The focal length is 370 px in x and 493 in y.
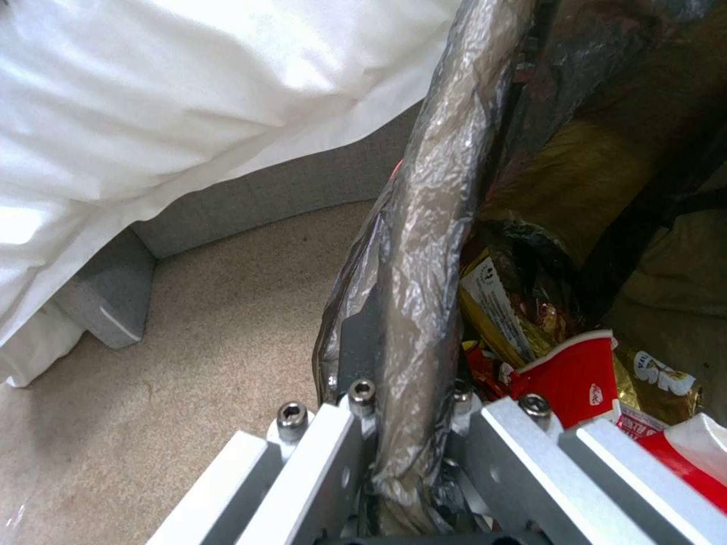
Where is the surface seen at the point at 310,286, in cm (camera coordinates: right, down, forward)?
(-8.4, 1.3, 59.7)

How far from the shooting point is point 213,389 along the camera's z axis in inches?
21.70

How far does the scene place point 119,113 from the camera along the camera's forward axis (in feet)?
1.148

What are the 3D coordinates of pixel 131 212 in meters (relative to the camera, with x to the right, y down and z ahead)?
(-0.286, -0.059, 0.456)

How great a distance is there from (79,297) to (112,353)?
112mm

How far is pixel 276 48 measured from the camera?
1.066 feet

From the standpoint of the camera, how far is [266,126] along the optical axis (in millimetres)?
385

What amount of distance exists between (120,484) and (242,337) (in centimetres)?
22.4

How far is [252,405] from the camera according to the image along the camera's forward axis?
1.720 ft

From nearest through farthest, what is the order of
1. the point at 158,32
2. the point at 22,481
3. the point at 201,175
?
the point at 158,32
the point at 201,175
the point at 22,481

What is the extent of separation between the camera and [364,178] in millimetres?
639

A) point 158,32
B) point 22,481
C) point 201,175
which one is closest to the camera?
point 158,32

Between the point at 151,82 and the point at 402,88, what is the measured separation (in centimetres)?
23.5

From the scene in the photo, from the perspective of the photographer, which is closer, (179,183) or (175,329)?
(179,183)

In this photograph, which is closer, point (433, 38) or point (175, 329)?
point (433, 38)

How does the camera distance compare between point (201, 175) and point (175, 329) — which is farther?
point (175, 329)

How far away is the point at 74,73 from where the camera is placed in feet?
1.045

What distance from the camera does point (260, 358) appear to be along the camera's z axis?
55.7 cm

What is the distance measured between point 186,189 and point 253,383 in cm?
22.4

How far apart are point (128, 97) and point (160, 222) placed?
0.358m

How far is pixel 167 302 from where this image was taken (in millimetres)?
655

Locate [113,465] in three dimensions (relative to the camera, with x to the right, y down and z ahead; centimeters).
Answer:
(-36.1, 20.8, 53.2)

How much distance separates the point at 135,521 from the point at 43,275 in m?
0.262
